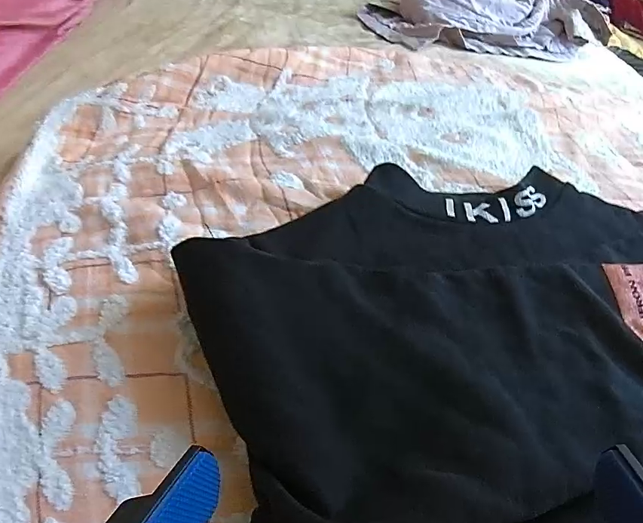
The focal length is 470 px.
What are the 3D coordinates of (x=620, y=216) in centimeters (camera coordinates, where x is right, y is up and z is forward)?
(23.4, 4.4, 31.6)

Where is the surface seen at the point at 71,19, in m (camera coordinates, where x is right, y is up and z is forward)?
(-0.514, 0.490, 0.741)

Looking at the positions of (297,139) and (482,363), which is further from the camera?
(297,139)

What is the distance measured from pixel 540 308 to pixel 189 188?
23.6 cm

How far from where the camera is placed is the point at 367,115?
41.2 centimetres

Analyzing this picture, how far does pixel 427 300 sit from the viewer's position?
221 millimetres

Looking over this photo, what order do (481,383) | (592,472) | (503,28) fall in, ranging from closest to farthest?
(592,472)
(481,383)
(503,28)

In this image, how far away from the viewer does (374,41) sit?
636 mm

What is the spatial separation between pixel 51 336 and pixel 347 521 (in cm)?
17.8

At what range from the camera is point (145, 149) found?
13.90 inches

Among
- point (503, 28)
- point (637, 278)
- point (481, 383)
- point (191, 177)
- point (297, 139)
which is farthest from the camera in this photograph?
point (503, 28)

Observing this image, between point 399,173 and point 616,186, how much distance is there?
24.1 cm

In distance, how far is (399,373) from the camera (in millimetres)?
186

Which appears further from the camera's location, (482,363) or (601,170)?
(601,170)

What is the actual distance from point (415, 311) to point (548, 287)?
8.5 centimetres

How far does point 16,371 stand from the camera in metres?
0.200

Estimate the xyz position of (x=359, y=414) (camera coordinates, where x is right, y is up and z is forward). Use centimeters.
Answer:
(1.4, -5.9, 17.3)

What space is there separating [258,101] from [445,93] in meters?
0.200

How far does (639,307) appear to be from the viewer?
0.230 metres

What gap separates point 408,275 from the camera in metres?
0.235

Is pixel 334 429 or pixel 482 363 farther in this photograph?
pixel 482 363

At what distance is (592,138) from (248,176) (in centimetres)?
37.6

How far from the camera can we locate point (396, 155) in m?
0.358
